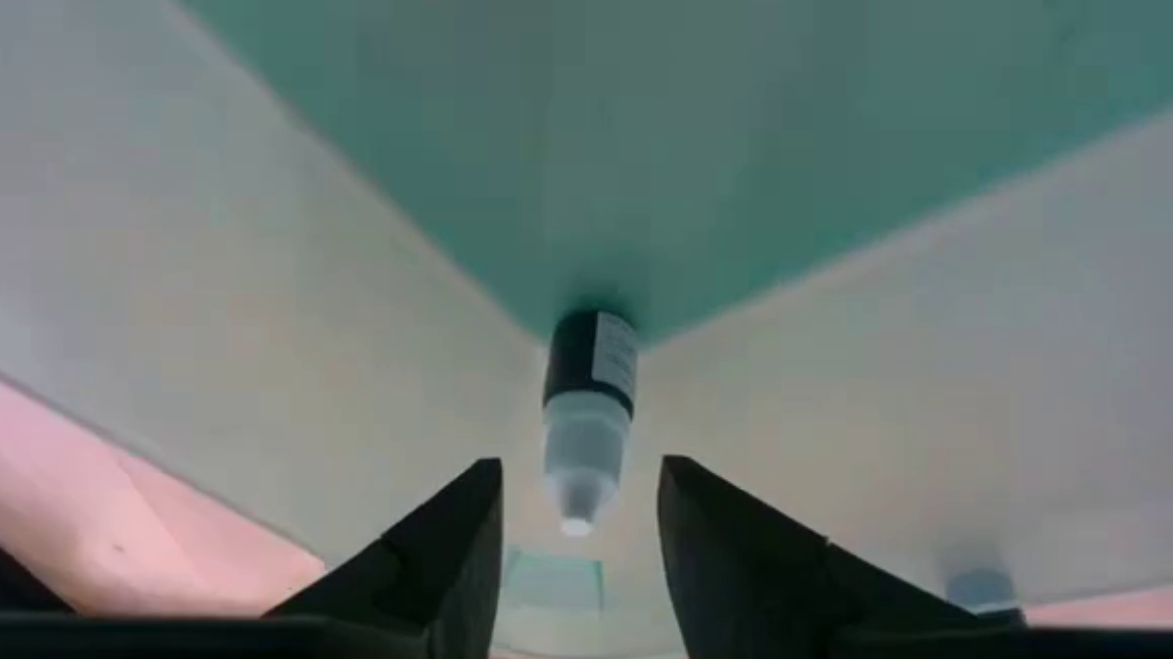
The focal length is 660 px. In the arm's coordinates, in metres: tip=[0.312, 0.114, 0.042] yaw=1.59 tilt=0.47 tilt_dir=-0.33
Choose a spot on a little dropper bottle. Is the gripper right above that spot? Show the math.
Little dropper bottle: at (586, 415)
Where the gripper would land: (599, 395)
Error right in the image ≈ -0.002 m
Error up in the image ≈ -0.003 m
Image right, in the arm's axes = (cos(yaw), sin(yaw)) = (cos(1.59), sin(1.59)) = (-0.019, 1.000)
Image up, in the arm's axes = (-sin(yaw), cos(yaw)) = (-1.000, -0.019)
Move = error right × image right + error up × image up = -0.002 × (-0.019, 1.000) + (-0.003) × (-1.000, -0.019) = (0.003, -0.002) m
New position = tip + move = (0.312, 0.114) + (0.003, -0.002) = (0.315, 0.112) m
Distance to move = √(0.003² + (-0.002)²) = 0.004 m
Lined up (within 0.02 m)? 0.004 < 0.02, so yes
